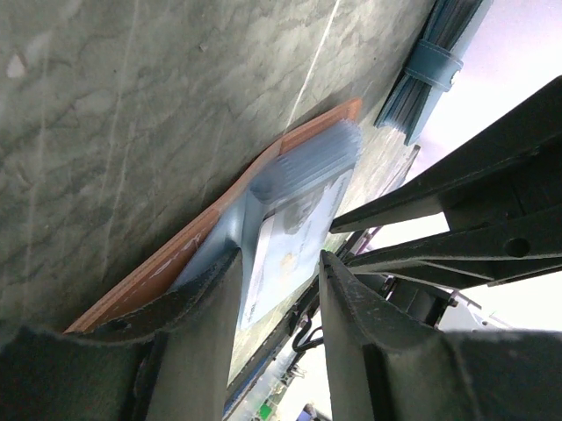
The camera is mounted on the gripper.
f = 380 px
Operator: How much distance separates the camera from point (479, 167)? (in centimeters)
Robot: 16.4cm
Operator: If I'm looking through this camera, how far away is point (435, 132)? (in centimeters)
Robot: 61.8cm
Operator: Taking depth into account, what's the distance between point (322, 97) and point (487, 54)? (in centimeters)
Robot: 47.0cm
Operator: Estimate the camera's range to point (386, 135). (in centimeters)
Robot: 33.4cm
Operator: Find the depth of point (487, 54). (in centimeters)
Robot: 50.9cm
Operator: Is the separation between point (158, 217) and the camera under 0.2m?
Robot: yes
